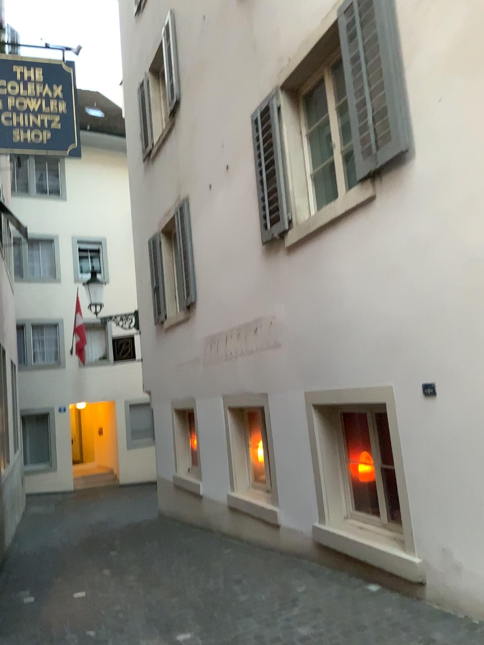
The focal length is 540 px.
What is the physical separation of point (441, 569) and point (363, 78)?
336 cm

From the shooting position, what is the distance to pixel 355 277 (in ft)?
13.6

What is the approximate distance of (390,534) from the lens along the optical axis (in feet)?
13.1

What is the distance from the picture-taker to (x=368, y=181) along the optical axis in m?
3.96

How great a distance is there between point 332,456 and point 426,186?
2477 millimetres

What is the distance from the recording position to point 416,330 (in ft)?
11.7

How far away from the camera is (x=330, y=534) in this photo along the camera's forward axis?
14.8 ft

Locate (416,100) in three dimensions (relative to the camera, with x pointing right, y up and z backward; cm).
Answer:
(114, 140, -351)

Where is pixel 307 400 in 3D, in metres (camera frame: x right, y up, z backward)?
(0.60, -0.77, -4.85)

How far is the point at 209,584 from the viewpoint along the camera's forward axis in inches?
180

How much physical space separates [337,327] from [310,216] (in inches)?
41.1

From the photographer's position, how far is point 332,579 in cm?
425

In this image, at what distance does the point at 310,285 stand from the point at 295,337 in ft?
1.73

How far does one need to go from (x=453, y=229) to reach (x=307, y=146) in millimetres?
2071

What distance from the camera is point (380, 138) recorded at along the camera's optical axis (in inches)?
147

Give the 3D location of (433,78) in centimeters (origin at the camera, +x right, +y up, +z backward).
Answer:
(120, 148, -335)

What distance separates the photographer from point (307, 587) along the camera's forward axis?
412 centimetres

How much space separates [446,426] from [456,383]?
0.96ft
